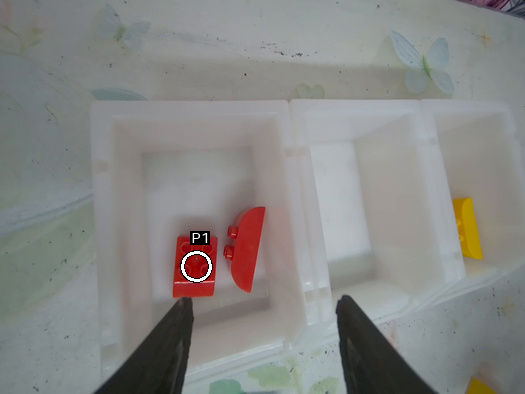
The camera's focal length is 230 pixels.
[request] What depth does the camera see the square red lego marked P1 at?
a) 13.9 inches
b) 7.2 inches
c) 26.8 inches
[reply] b)
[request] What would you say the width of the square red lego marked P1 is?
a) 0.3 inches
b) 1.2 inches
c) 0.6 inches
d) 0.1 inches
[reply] b)
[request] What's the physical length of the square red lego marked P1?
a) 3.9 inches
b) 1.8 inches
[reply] b)
